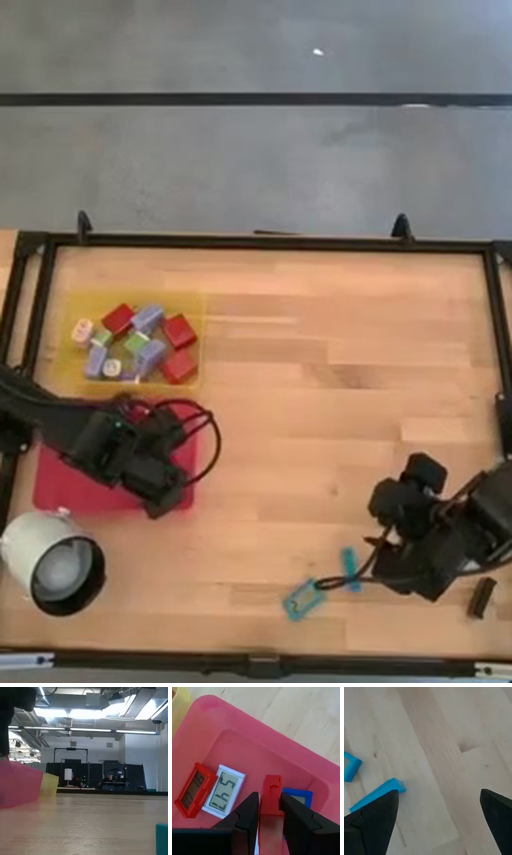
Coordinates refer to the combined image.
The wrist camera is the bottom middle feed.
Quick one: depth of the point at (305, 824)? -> 63 millimetres
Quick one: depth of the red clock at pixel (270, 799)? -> 102 millimetres
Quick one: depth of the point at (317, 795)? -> 194 millimetres
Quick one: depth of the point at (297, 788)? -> 196 millimetres
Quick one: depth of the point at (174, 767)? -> 158 millimetres
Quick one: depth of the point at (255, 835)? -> 81 millimetres
